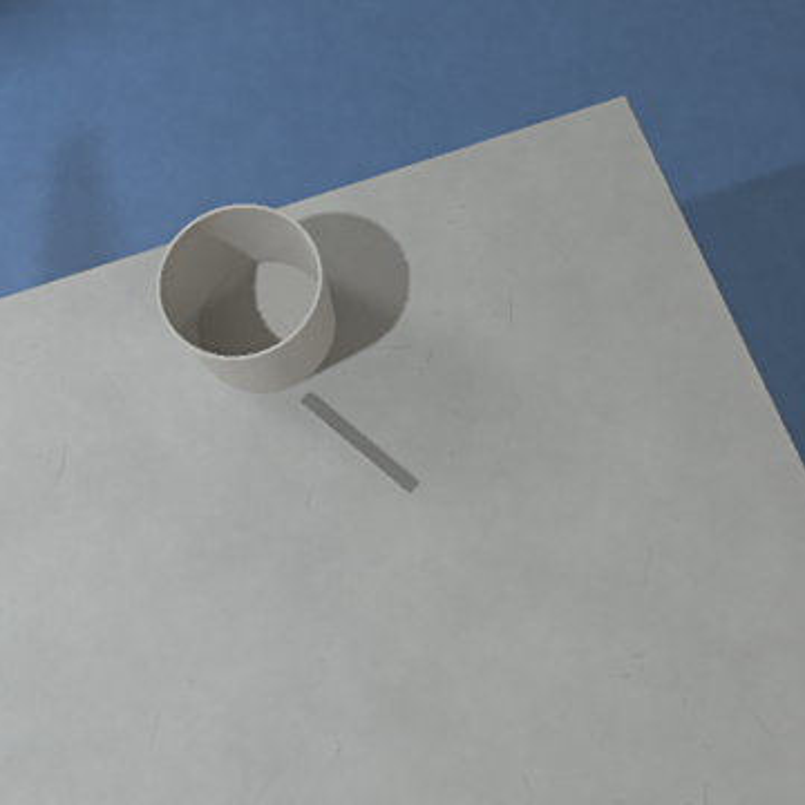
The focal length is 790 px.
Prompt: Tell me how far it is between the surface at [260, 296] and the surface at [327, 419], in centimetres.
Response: 11

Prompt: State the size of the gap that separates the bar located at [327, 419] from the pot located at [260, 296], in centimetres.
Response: 1

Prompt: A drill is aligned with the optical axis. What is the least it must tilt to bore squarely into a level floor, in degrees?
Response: 15

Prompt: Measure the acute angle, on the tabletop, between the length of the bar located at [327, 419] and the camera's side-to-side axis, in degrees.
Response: 40

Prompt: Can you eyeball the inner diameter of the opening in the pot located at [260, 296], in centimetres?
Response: 11

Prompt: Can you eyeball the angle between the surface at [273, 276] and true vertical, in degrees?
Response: 89

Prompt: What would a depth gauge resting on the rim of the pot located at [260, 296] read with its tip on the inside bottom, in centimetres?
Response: 8

